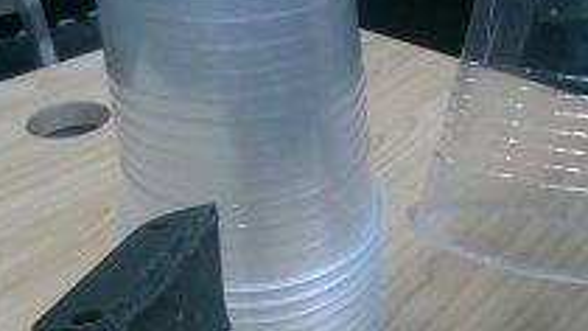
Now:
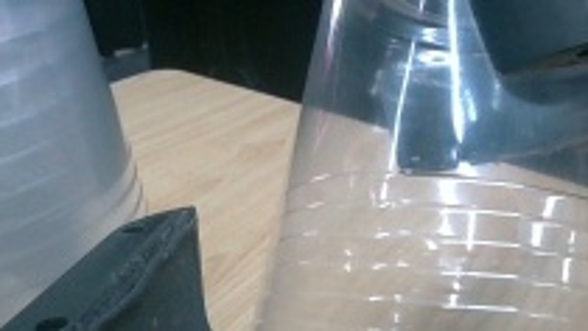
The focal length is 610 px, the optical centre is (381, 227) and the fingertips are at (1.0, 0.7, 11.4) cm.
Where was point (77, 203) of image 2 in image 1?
[328, 100]
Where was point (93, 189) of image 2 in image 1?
[339, 91]
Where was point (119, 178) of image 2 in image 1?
[354, 86]
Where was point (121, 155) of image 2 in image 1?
[359, 71]
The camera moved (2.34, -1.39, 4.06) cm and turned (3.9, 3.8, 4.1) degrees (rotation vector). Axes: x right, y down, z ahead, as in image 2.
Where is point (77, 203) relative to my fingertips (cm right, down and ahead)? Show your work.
Match in image 1: (328, 100)
Lens distortion: small
With the camera's turn undone = (328, 100) rotated by (-3.9, -3.8, -4.1) degrees = (280, 147)
Shift in x = 280 - 77 = 203 px
Pixels from centre = 280 - 381 = -101 px
Depth = (focal length × move right - pixels from centre × move ahead) / shift = (610 × 2.34 - (-101) × 4.06) / 203 = (1427.4 - (-410.06)) / 203 = 1837.46 / 203 = 9.1 cm
Right of the camera = (x - centre x) × depth / focal length = (77 - 381) × 9.1 / 610 = -4.5 cm
Down from the camera = (y - centre y) × depth / focal length = (203 - 227) × 9.1 / 610 = -0.4 cm
From the fingertips = (right, down, depth) - fingertips = (-4.5, -0.4, 9.1) - (1.0, 0.7, 11.4) = (-5.5, -1.1, -2.3) cm
Between the fingers? no
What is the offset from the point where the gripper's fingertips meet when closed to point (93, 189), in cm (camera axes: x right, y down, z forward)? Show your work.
Match in image 1: (339, 91)
Lens distortion: small
With the camera's turn undone = (339, 91) rotated by (-3.9, -3.8, -4.1) degrees = (291, 138)
Shift in x = 291 - 93 = 198 px
Pixels from centre = 291 - 381 = -90 px
Depth = (focal length × move right - pixels from centre × move ahead) / shift = (610 × 2.34 - (-90) × 4.06) / 198 = (1427.4 - (-365.4)) / 198 = 1792.8 / 198 = 9.1 cm
Right of the camera = (x - centre x) × depth / focal length = (93 - 381) × 9.1 / 610 = -4.3 cm
Down from the camera = (y - centre y) × depth / focal length = (189 - 227) × 9.1 / 610 = -0.6 cm
From the fingertips = (right, down, depth) - fingertips = (-4.3, -0.6, 9.1) - (1.0, 0.7, 11.4) = (-5.3, -1.3, -2.3) cm
Between the fingers? no
